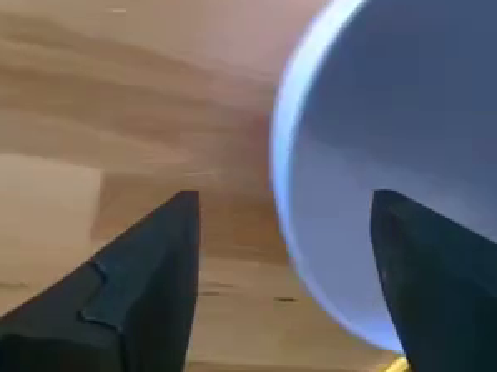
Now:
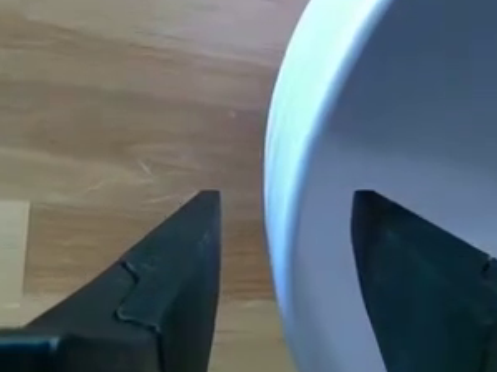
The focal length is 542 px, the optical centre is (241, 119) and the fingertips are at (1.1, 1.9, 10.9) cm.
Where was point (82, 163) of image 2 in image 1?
[141, 142]
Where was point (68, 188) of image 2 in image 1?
[131, 160]
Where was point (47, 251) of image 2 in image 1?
[110, 208]
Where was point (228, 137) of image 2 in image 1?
[242, 131]
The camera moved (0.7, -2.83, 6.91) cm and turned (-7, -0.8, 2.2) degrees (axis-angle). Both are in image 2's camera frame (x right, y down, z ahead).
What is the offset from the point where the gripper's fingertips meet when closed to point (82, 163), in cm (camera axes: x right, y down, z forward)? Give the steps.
In image 1: (141, 142)
Lens distortion: small
With the camera's turn undone = (141, 142) rotated by (7, 0.8, -2.2) degrees = (148, 79)
Disparity in y = 79 - 163 = -84 px
Pixels from centre = 79 - 119 = -40 px
Depth = (focal length * move down - pixels from centre * move ahead) / disparity = (542 * (-2.83) - (-40) * 6.91) / (-84) = (-1533.86 - (-276.4)) / (-84) = -1257.46 / (-84) = 15.0 cm
Right of the camera = (x - centre x) * depth / focal length = (82 - 241) * 15.0 / 542 = -4.4 cm
Down from the camera = (y - centre y) * depth / focal length = (163 - 119) * 15.0 / 542 = 1.2 cm
From the fingertips = (right, down, depth) - fingertips = (-4.4, 1.2, 15.0) - (1.1, 1.9, 10.9) = (-5.5, -0.7, 4.1) cm
Between the fingers? no
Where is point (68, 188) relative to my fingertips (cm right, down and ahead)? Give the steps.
In image 1: (131, 160)
Lens distortion: small
With the camera's turn undone = (131, 160) rotated by (7, 0.8, -2.2) degrees = (139, 98)
Disparity in y = 98 - 188 = -90 px
Pixels from centre = 98 - 119 = -21 px
Depth = (focal length * move down - pixels from centre * move ahead) / disparity = (542 * (-2.83) - (-21) * 6.91) / (-90) = (-1533.86 - (-145.11)) / (-90) = -1388.75 / (-90) = 15.4 cm
Right of the camera = (x - centre x) * depth / focal length = (68 - 241) * 15.4 / 542 = -4.9 cm
Down from the camera = (y - centre y) * depth / focal length = (188 - 119) * 15.4 / 542 = 2.0 cm
From the fingertips = (right, down, depth) - fingertips = (-4.9, 2.0, 15.4) - (1.1, 1.9, 10.9) = (-6.0, 0.1, 4.5) cm
Between the fingers? no
